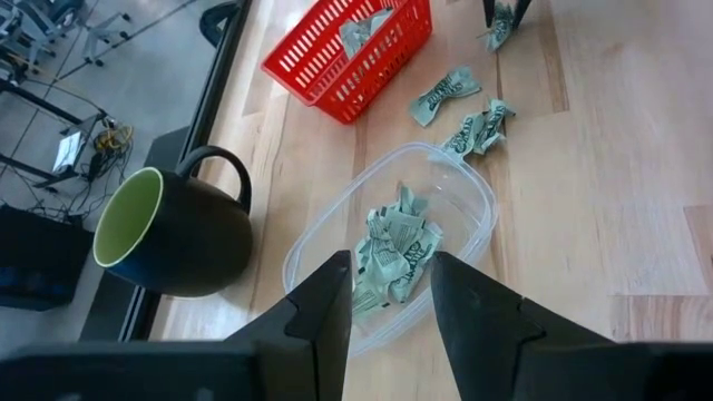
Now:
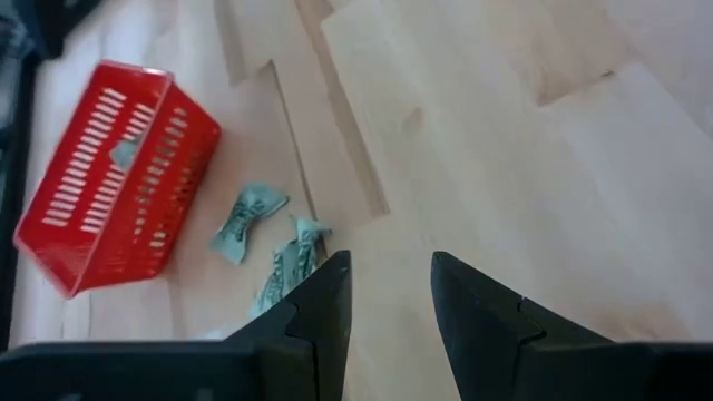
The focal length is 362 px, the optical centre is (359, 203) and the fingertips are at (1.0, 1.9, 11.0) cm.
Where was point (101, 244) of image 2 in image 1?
[341, 78]
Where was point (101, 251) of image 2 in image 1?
[336, 85]
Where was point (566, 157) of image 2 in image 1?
out of view
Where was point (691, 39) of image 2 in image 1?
out of view
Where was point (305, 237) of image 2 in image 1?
[499, 109]
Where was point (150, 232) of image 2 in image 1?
[358, 92]
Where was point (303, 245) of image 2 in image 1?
[496, 113]
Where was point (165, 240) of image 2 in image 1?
[362, 102]
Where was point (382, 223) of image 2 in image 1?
[560, 118]
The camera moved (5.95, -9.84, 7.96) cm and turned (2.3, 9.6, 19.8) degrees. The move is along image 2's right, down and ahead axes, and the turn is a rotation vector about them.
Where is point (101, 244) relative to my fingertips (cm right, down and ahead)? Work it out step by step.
Match in image 1: (341, 78)
Lens distortion: small
With the camera's turn undone = (341, 78) rotated by (-2.3, -9.6, -19.8) degrees = (241, 114)
Parallax in x = 241 − 101 = 140 px
Pixels from centre = 241 − 359 = -118 px
Depth = (focal length × move right − pixels from centre × move ahead) / parallax = (362 × 5.95 − (-118) × 7.96) / 140 = (2153.9 − (-939.28)) / 140 = 3093.18 / 140 = 22.1 cm
Right of the camera = (x − centre x) × depth / focal length = (101 − 359) × 22.1 / 362 = -15.8 cm
Down from the camera = (y − centre y) × depth / focal length = (244 − 203) × 22.1 / 362 = 2.5 cm
Offset = (right, down, depth) − fingertips = (-15.8, 2.5, 22.1) − (1.0, 1.9, 11.0) = (-16.8, 0.6, 11.1) cm
If I closed now, would that point be between the fingertips? no
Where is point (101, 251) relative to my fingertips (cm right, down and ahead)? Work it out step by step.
Match in image 1: (336, 85)
Lens distortion: small
With the camera's turn undone = (336, 85) rotated by (-2.3, -9.6, -19.8) degrees = (238, 122)
Parallax in x = 238 − 101 = 137 px
Pixels from centre = 238 − 359 = -121 px
Depth = (focal length × move right − pixels from centre × move ahead) / parallax = (362 × 5.95 − (-121) × 7.96) / 137 = (2153.9 − (-963.16)) / 137 = 3117.06 / 137 = 22.8 cm
Right of the camera ≈ -16.5 cm
Down from the camera ≈ 3.0 cm
Offset = (right, down, depth) − fingertips = (-16.5, 3.0, 22.8) − (1.0, 1.9, 11.0) = (-17.5, 1.1, 11.8) cm
If I closed now, would that point be between the fingertips? no
